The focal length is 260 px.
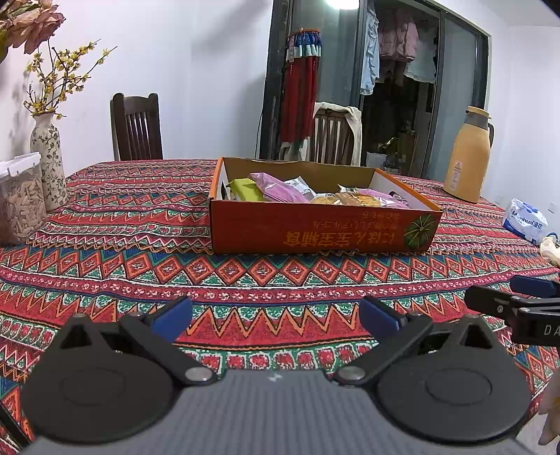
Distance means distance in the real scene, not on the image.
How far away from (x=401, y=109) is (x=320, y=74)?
89.73 inches

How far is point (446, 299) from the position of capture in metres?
0.259

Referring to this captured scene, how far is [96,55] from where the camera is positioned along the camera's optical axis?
1.681ft

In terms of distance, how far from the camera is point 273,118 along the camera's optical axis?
5.607 feet

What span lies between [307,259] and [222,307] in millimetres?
126

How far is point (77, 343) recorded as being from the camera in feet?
0.228

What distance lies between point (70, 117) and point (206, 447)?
79.5 centimetres

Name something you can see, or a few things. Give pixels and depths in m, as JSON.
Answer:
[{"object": "green packet", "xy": [245, 189], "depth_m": 0.351}, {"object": "patterned tablecloth", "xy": [123, 228], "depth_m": 0.339}]

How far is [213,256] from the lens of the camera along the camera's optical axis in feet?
0.993

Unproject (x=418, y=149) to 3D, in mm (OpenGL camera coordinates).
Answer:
(2131, 1255, -3379)

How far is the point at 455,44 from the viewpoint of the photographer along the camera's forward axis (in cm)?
161.9

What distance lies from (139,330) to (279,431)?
61 millimetres

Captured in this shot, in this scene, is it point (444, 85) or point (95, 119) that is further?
point (444, 85)

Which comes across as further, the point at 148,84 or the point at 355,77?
the point at 355,77

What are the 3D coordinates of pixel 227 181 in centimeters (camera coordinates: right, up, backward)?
(-9.3, 9.9, -48.4)

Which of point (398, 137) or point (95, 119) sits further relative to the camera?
point (398, 137)

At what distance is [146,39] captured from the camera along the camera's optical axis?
80.7 cm

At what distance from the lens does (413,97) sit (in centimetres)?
328.8
